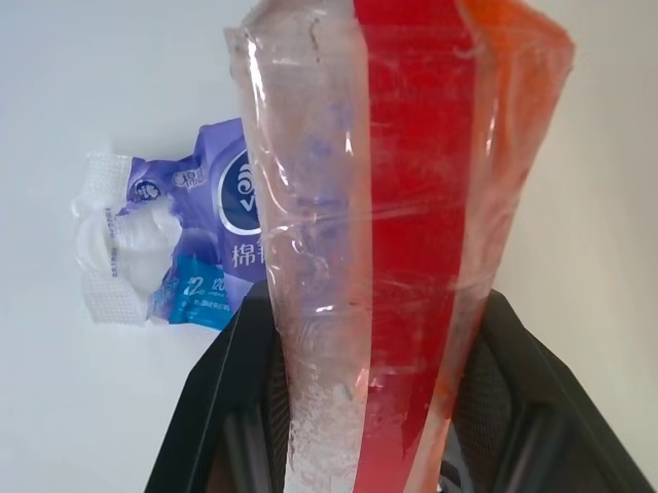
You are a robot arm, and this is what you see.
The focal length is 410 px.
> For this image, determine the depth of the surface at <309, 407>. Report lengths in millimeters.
75 mm
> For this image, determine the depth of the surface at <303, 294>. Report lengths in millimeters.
66 mm
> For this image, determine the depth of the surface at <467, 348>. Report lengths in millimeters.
70 mm
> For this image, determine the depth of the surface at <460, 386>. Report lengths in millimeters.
76 mm
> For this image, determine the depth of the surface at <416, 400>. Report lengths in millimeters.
72 mm
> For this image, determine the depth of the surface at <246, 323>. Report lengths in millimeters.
73 mm
